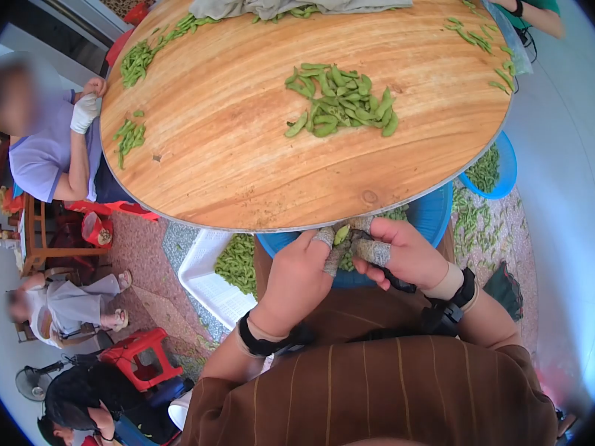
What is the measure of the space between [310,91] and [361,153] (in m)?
0.12

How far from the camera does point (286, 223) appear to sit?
30.2cm

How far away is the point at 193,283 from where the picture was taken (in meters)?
0.86

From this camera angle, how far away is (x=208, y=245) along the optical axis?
900mm

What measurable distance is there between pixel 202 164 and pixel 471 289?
0.42m

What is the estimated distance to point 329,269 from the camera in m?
0.26

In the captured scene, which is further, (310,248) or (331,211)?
(331,211)

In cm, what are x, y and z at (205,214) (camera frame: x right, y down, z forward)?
(-13.9, -1.2, 32.6)

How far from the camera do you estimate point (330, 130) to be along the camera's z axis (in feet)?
0.94

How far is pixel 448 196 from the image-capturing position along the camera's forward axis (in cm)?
38.3

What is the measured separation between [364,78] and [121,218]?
1746mm

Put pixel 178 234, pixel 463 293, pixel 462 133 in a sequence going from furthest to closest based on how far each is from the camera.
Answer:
pixel 178 234 → pixel 462 133 → pixel 463 293

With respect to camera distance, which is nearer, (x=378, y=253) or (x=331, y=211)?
(x=378, y=253)

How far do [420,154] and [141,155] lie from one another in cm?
48.6

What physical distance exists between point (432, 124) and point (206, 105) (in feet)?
1.21

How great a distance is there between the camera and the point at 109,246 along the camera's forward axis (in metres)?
1.32

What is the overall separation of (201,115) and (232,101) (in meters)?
0.06

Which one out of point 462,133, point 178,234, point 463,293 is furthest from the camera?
point 178,234

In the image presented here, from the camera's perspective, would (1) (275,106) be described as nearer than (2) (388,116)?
No

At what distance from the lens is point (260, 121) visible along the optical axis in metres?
0.32

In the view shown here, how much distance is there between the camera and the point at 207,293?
0.86 meters

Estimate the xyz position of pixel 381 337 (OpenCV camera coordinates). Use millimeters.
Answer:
(112, 153, 264)

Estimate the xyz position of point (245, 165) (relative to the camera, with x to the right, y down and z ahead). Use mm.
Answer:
(-75, -82, 317)
